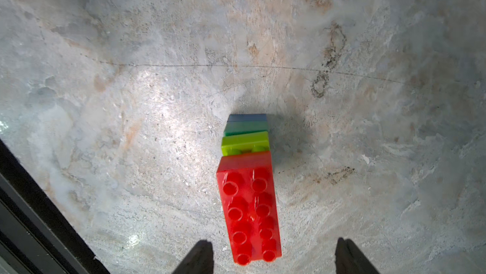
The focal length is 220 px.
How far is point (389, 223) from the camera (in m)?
0.248
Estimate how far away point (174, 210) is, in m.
0.216
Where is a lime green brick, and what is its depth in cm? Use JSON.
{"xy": [252, 142], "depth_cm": 14.6}
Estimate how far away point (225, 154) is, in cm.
14.4
